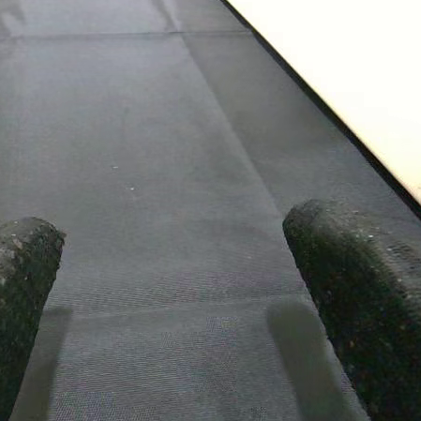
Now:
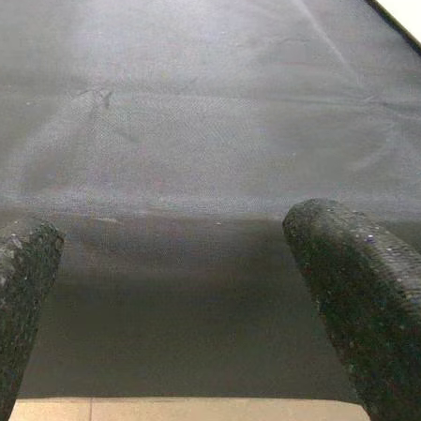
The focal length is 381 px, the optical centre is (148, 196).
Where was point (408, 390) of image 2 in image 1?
on the gripper
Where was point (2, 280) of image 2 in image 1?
on the gripper
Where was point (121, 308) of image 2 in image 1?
out of view
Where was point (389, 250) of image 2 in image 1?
on the gripper
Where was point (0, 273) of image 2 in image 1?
on the gripper
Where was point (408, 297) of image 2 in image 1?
on the gripper
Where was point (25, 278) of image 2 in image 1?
on the gripper
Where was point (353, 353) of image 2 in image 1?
on the gripper
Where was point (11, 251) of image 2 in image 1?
on the gripper
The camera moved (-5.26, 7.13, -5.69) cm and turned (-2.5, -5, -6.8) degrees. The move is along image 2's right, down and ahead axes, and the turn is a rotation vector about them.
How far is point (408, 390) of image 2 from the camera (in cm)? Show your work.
Same point in image 1: it moves with the camera, so can't triangulate
Estimated depth ≈ 6.1 cm
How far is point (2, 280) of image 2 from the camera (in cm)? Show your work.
Same point in image 1: it moves with the camera, so can't triangulate
Estimated depth ≈ 6.8 cm
